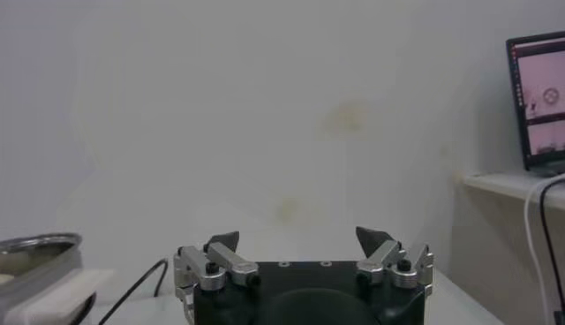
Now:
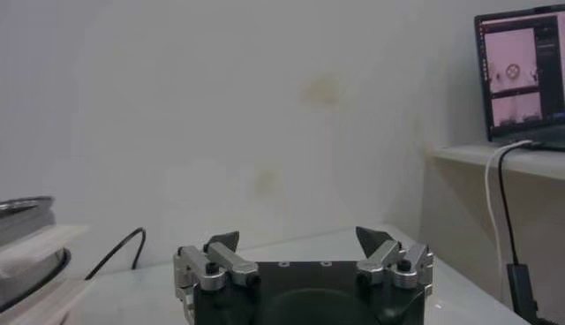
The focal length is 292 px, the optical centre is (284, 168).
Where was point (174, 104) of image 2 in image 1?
[198, 135]
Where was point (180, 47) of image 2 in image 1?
[205, 80]
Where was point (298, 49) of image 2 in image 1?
[321, 78]
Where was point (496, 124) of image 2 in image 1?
[533, 153]
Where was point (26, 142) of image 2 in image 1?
[59, 173]
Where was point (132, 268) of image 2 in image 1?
[155, 295]
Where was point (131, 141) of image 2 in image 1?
[157, 172]
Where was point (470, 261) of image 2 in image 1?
[509, 298]
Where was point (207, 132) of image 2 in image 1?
[231, 162]
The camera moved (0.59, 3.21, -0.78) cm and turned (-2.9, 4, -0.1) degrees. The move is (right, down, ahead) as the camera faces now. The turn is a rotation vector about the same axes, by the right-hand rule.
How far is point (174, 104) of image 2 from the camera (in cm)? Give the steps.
In image 1: (198, 135)
Lens distortion: small
With the camera's turn undone = (198, 135) rotated by (2.9, -4, 0.1) degrees = (175, 119)
Shift in y = 119 - 104 = 15 px
Pixels from centre = 119 - 168 = -49 px
Depth = (focal length * move down - pixels from centre * move ahead) / shift = (292 * 3.21 - (-49) * (-0.78)) / 15 = (937.32 - 38.22) / 15 = 899.1 / 15 = 59.9 cm
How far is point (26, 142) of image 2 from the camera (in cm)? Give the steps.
In image 1: (59, 173)
Lens distortion: small
With the camera's turn undone = (59, 173) rotated by (2.9, -4, 0.1) degrees = (24, 158)
Shift in y = 158 - 142 = 16 px
Pixels from centre = 158 - 168 = -10 px
Depth = (focal length * move down - pixels from centre * move ahead) / shift = (292 * 3.21 - (-10) * (-0.78)) / 16 = (937.32 - 7.8) / 16 = 929.52 / 16 = 58.1 cm
